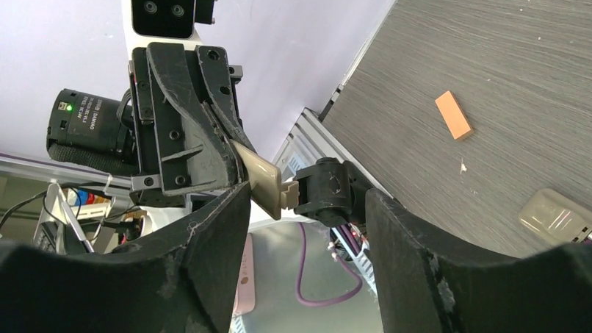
<question>Estimate the distance from the fingertips to the orange block at pixel (457, 123). (in cm) Number only.</question>
<answer>36.5</answer>
